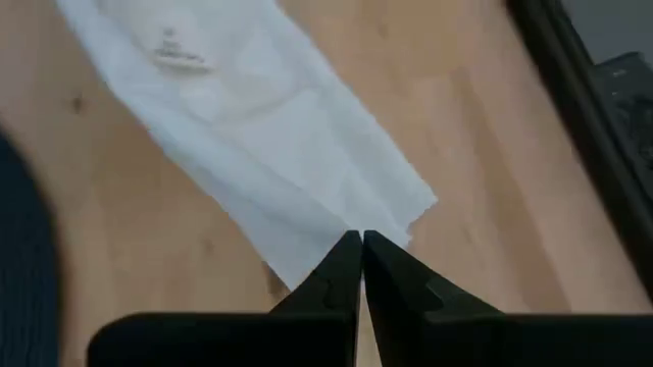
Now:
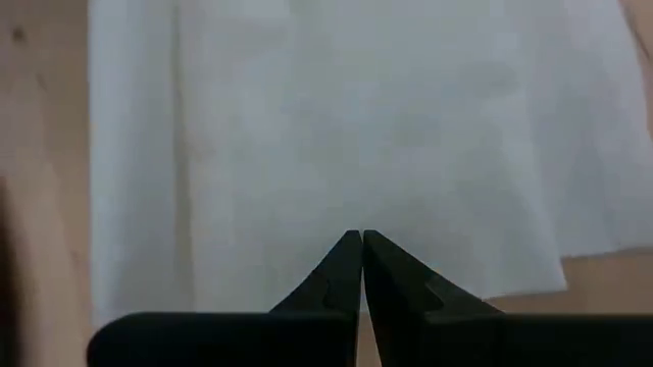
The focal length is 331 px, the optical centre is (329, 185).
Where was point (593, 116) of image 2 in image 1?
[413, 176]
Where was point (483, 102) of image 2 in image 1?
[362, 166]
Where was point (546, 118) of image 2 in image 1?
[392, 176]
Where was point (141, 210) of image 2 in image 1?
[162, 219]
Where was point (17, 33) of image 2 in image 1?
[77, 102]
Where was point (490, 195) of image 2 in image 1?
[365, 213]
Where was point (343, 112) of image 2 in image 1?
[290, 167]
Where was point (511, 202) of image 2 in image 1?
[375, 217]
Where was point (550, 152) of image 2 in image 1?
[394, 192]
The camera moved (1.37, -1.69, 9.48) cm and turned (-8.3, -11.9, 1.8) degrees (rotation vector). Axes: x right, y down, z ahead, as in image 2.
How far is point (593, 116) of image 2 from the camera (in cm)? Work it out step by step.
Same point in image 1: (413, 176)
Lens distortion: small
With the camera's turn undone = (413, 176) rotated by (8.3, 11.9, -1.8) degrees = (492, 121)
Disparity in x = 492 - 593 = -101 px
Pixels from centre = 492 - 329 = 163 px
Depth = (focal length * move right - pixels from centre * move ahead) / disparity = (331 * 1.37 - 163 * 9.48) / (-101) = (453.47 - 1545.24) / (-101) = -1091.77 / (-101) = 10.8 cm
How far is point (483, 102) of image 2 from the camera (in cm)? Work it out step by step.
Same point in image 1: (362, 166)
Lens distortion: small
With the camera's turn undone = (362, 166) rotated by (8.3, 11.9, -1.8) degrees = (434, 113)
Disparity in x = 434 - 483 = -49 px
Pixels from centre = 434 - 329 = 105 px
Depth = (focal length * move right - pixels from centre * move ahead) / disparity = (331 * 1.37 - 105 * 9.48) / (-49) = (453.47 - 995.4) / (-49) = -541.93 / (-49) = 11.1 cm
